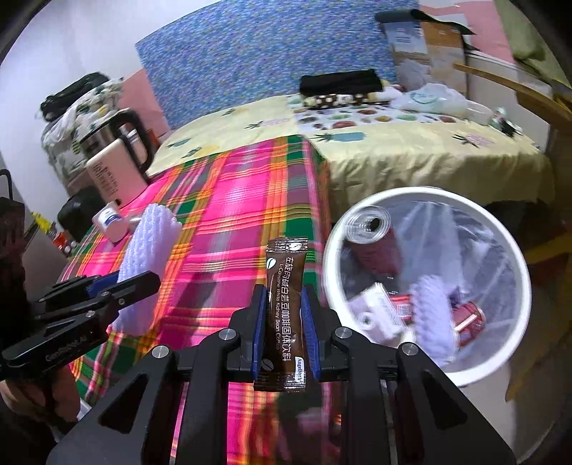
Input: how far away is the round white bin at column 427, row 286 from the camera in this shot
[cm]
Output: 18.9 centimetres.
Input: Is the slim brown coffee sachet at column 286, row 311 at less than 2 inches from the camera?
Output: No
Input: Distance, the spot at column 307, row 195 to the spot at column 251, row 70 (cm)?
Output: My estimate is 126.6 centimetres.
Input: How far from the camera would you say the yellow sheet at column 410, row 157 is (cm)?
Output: Roughly 47.8 centimetres from the viewpoint.
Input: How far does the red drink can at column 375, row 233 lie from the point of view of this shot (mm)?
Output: About 194 millimetres from the camera.
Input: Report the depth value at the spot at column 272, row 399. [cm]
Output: 13.1 centimetres, roughly.
